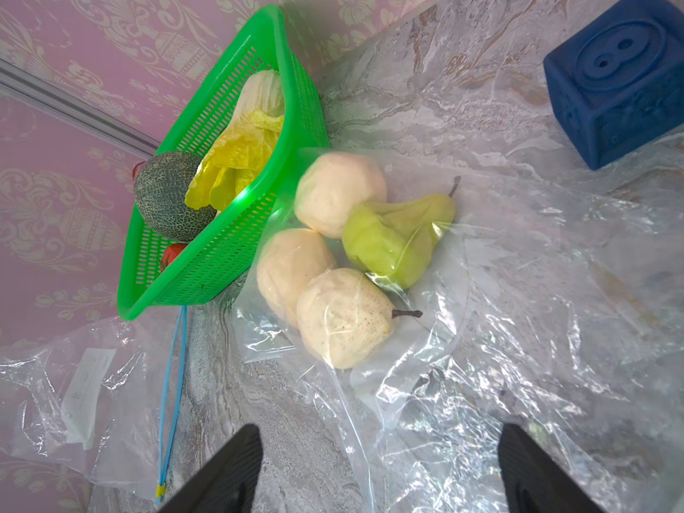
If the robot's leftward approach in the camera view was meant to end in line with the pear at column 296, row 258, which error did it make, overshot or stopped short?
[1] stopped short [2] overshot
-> 1
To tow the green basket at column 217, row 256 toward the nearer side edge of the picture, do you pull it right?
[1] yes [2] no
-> 2
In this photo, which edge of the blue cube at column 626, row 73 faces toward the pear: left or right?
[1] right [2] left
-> 2
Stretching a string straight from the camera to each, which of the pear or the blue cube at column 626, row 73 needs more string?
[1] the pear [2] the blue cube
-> 1
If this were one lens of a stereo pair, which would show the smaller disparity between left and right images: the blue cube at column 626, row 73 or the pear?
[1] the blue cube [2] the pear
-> 2
